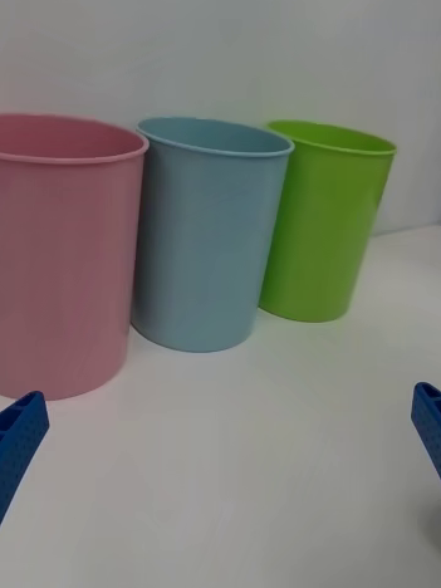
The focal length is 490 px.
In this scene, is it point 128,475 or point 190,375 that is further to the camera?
point 190,375

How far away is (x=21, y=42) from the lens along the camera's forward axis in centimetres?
45.5

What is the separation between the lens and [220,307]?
0.526m

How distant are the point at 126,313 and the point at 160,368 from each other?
2.98 inches

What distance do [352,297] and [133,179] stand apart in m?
0.383

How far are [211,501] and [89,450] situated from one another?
0.106 metres

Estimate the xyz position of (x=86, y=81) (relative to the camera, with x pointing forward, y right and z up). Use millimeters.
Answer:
(502, -140, 221)

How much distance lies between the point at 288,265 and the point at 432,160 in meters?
0.518

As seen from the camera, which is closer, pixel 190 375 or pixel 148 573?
pixel 148 573

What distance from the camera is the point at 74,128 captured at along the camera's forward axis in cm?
48.3

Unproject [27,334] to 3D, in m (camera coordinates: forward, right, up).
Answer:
(0.419, -0.161, -0.034)

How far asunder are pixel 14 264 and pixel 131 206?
0.342 feet

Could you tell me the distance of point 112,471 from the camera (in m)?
0.391

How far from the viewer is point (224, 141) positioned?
582 millimetres

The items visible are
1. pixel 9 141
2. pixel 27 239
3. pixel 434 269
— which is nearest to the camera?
pixel 27 239

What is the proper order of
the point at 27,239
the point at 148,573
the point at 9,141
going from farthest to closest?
the point at 9,141
the point at 27,239
the point at 148,573

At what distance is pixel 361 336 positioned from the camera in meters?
0.614

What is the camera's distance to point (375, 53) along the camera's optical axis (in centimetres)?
71.0

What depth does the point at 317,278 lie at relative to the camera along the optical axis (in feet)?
1.973

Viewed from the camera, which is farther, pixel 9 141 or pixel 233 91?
pixel 233 91

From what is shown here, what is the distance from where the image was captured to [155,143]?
1.471 feet

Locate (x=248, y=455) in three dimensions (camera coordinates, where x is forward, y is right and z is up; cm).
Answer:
(42.4, 2.3, -13.5)

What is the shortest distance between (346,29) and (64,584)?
702mm
